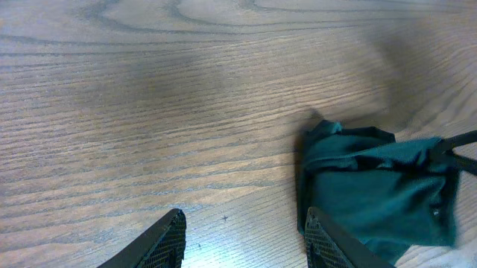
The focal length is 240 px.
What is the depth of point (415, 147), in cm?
27.2
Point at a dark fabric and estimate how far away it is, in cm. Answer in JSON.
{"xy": [371, 179], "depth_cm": 28.1}
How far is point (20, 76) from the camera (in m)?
0.244
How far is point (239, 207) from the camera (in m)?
0.272
